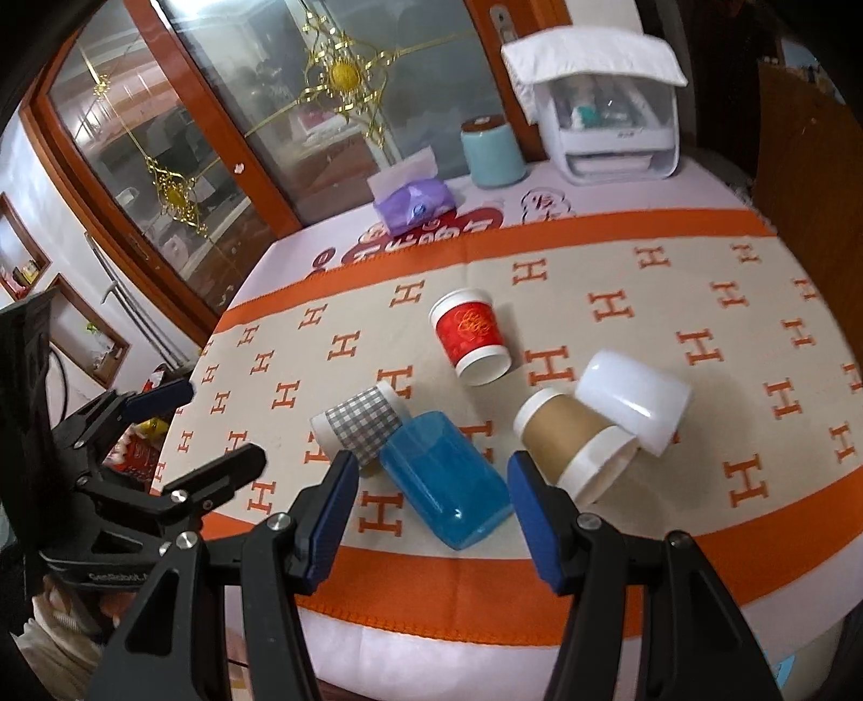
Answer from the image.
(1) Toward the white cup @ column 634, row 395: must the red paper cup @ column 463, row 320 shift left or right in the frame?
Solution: Right
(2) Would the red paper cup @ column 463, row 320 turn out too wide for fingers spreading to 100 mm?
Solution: No
